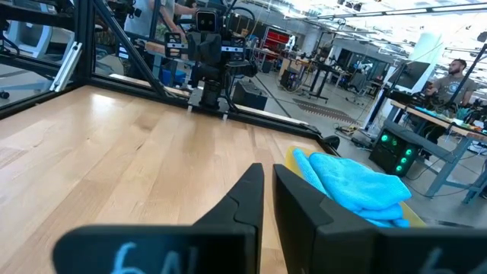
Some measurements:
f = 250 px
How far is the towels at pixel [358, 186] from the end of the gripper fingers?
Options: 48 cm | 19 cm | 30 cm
30 cm

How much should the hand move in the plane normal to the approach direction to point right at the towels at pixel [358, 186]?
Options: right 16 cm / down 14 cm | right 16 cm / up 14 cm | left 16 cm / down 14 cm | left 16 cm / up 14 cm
right 16 cm / down 14 cm

